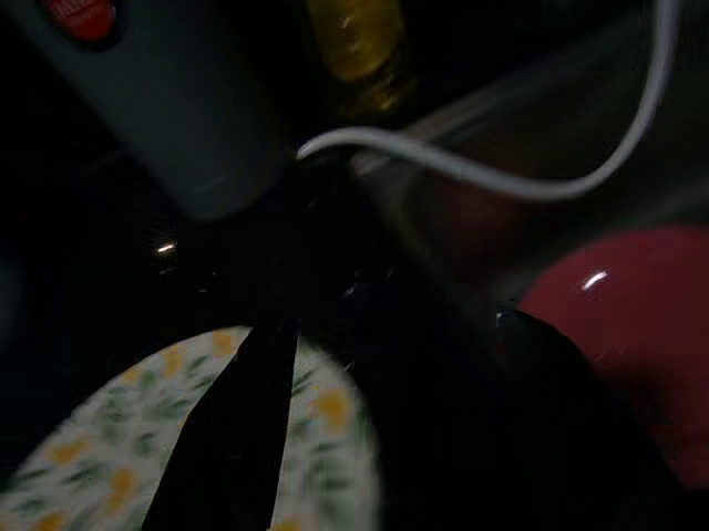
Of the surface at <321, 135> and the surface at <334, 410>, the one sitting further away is the surface at <321, 135>.
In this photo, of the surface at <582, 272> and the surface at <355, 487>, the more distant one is the surface at <582, 272>.
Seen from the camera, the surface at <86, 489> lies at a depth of 8.1 inches.
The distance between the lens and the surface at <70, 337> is 12.2 inches.
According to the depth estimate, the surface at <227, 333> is 9.5 inches from the camera.
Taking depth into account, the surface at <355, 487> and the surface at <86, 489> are 5.3 inches apart.
